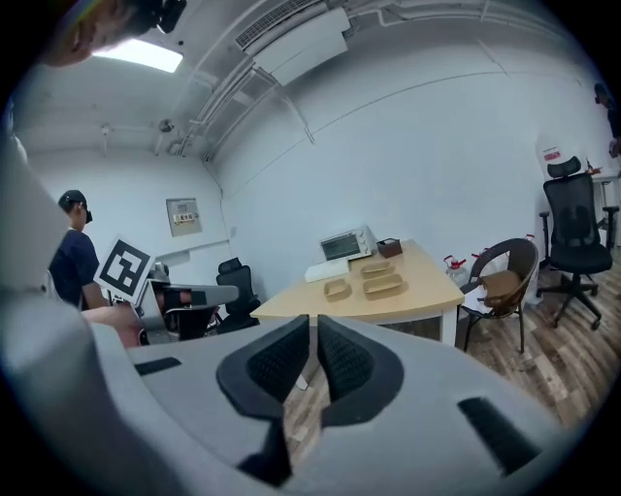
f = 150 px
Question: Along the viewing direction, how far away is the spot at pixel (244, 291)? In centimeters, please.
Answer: 183.6 centimeters

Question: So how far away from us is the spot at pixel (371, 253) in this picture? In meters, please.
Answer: 1.140 meters

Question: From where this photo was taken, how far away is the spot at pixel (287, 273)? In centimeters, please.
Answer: 190.2 centimeters

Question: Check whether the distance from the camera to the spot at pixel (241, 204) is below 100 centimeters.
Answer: No

